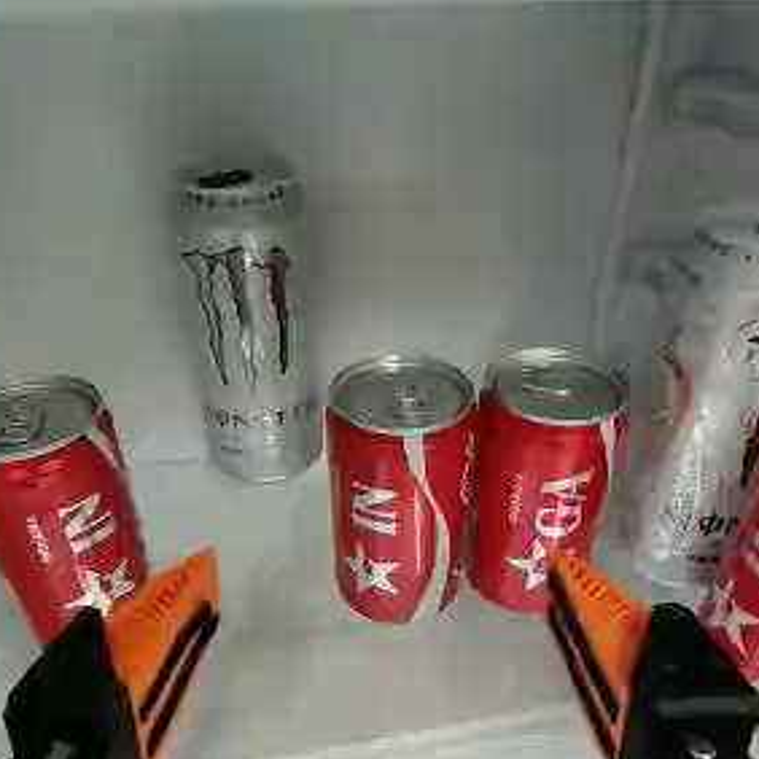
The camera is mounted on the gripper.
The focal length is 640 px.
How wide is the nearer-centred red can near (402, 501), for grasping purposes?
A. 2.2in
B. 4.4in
A

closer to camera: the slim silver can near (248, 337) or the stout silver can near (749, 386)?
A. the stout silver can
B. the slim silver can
A

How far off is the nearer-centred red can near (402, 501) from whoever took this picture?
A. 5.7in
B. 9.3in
B

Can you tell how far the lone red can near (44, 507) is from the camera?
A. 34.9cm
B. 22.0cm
B

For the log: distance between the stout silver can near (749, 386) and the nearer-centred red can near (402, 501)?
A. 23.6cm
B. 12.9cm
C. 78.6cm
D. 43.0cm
B

